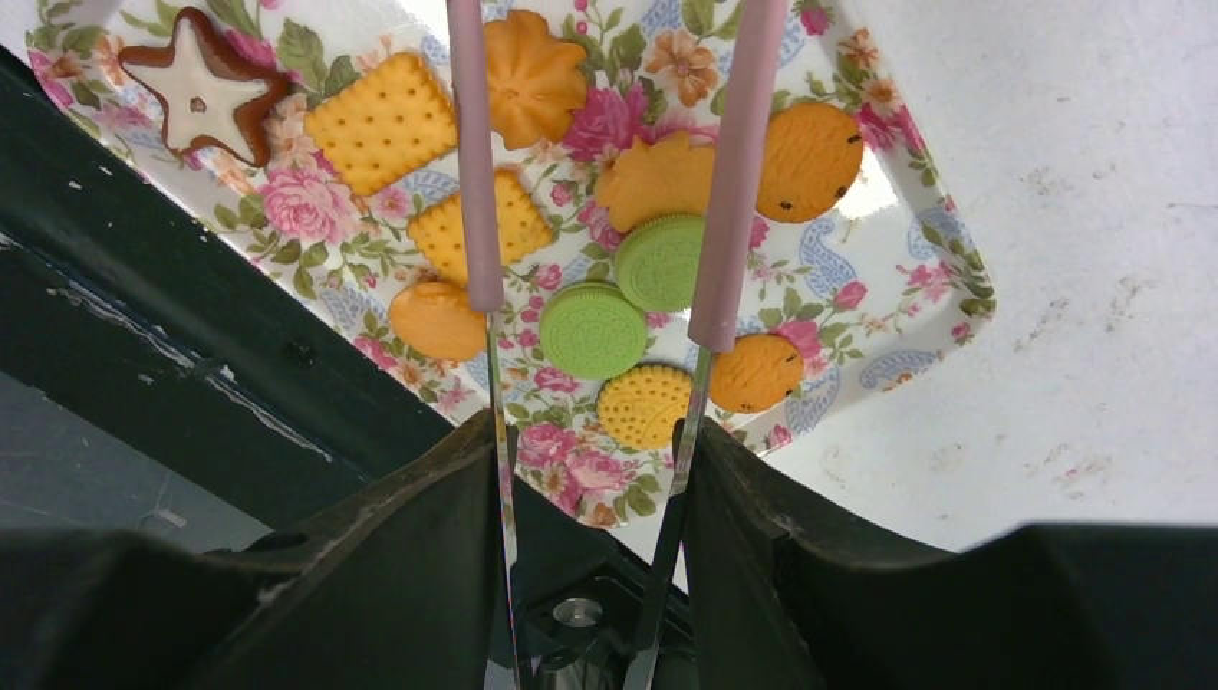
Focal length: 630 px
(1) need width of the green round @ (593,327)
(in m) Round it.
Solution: 0.04 m
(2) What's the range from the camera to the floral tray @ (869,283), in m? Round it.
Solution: 0.25 m
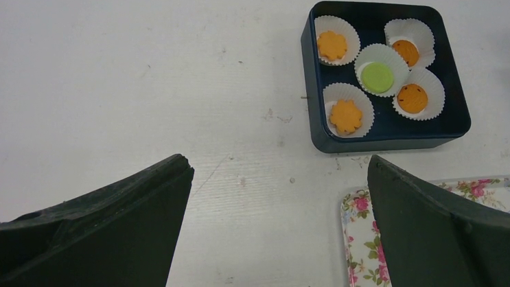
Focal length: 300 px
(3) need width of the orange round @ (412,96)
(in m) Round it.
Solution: 0.04 m
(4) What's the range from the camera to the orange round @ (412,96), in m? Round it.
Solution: 0.41 m
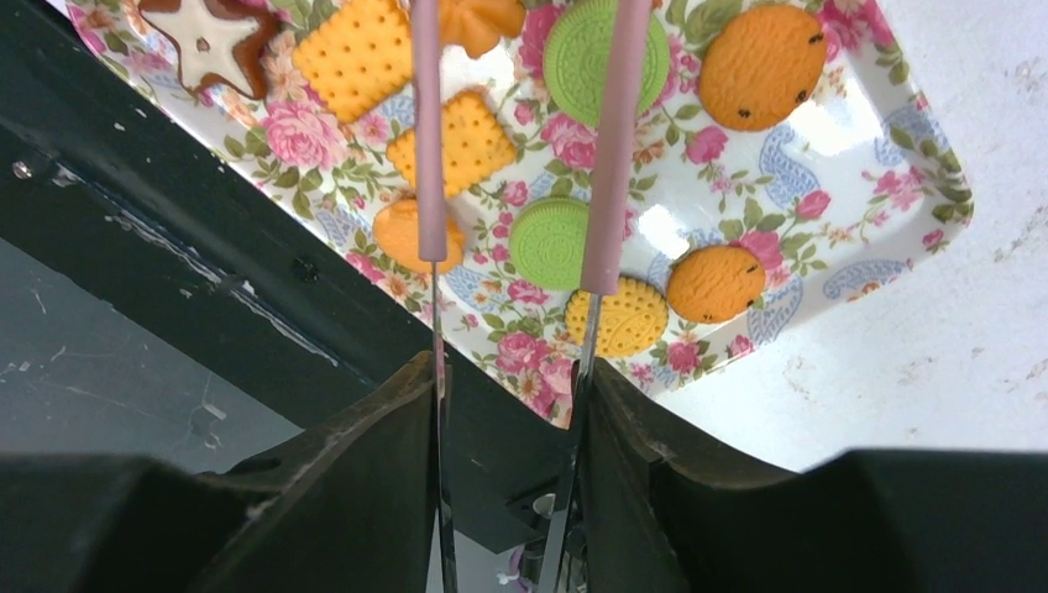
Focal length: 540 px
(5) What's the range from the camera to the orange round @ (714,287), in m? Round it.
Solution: 0.24 m
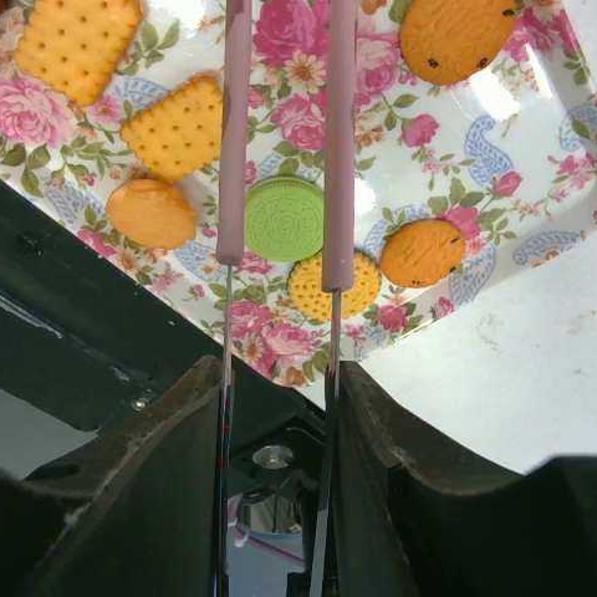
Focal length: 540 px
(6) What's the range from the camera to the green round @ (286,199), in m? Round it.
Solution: 0.25 m
